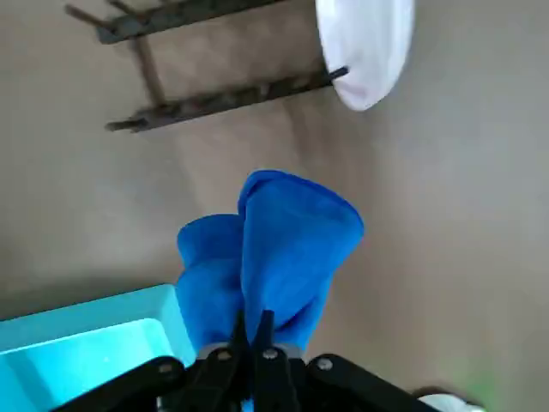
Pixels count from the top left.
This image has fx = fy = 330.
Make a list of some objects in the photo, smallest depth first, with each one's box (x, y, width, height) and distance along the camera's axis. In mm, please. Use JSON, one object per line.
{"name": "white round object", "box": [316, 0, 98, 111], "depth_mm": 306}
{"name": "dark metal rack", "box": [65, 0, 283, 132], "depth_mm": 384}
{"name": "turquoise plastic bin", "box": [0, 285, 196, 127], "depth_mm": 533}

